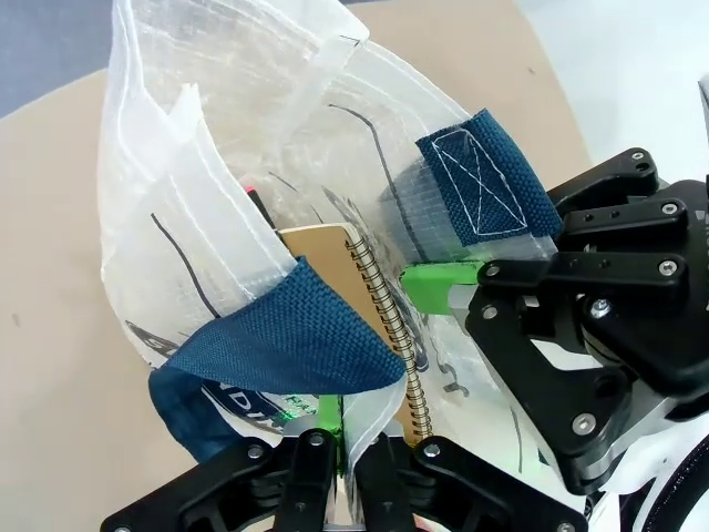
depth of the spot at 48,403: 288 mm
far object the spot at 653,428 vs the spot at 36,480: the spot at 36,480
depth to the spot at 63,331: 301 mm
range the spot at 36,480 to the spot at 48,403: 86 mm
the spot at 473,234 minus the spot at 433,491 depth: 44 mm
